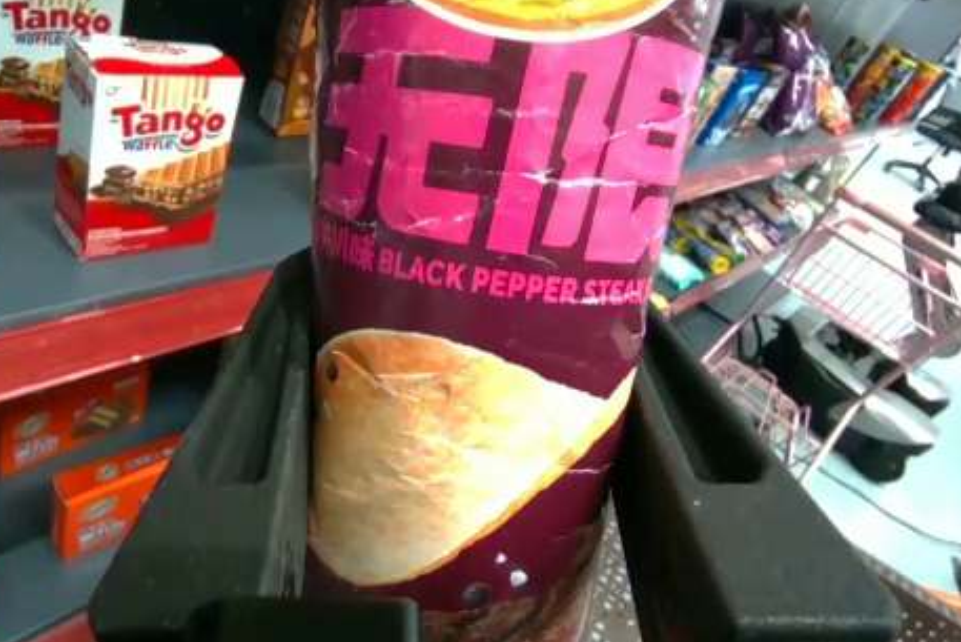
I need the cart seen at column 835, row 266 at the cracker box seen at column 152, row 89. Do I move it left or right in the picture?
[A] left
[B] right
[A] left

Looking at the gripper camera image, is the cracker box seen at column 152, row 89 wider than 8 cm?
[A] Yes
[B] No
[A] Yes

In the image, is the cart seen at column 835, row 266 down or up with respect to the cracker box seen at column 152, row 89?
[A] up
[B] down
[B] down

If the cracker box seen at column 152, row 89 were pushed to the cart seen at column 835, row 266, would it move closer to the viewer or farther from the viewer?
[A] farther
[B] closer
[A] farther

